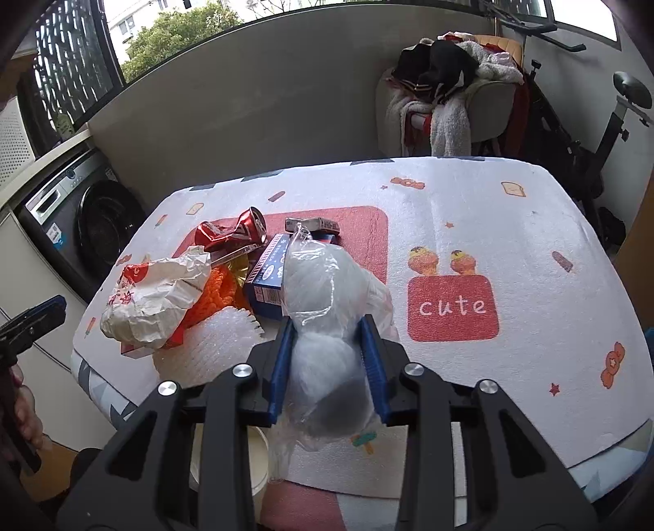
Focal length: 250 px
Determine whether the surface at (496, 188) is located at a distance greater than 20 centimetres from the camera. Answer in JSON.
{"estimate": true}
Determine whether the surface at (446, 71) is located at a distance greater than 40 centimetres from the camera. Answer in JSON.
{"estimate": true}
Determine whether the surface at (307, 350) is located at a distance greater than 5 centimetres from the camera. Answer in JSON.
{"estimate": true}
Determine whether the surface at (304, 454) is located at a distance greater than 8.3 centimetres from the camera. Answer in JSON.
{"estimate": true}
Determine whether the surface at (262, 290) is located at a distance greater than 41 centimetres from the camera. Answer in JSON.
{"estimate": false}
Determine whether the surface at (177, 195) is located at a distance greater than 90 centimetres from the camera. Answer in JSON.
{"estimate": false}
